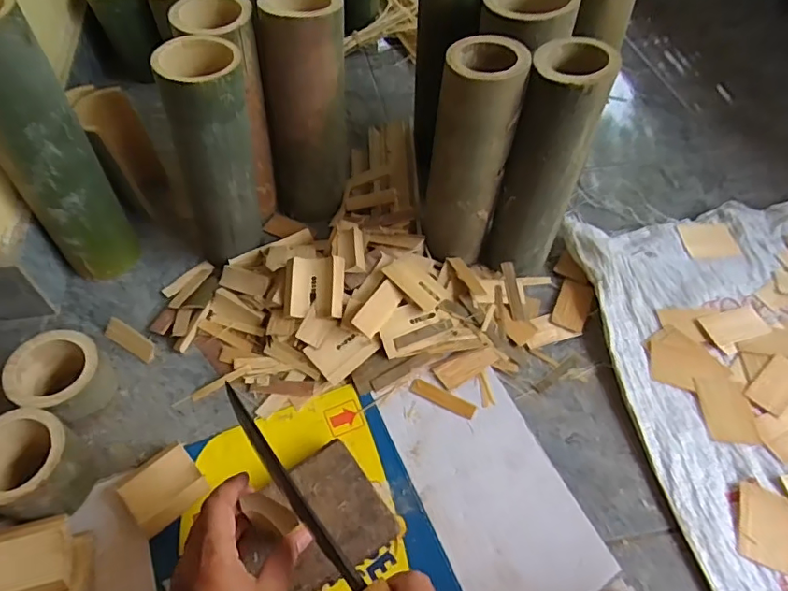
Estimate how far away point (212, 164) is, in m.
0.579
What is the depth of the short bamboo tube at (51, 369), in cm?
57.2
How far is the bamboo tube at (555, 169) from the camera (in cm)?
60.7
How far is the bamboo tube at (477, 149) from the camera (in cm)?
60.0
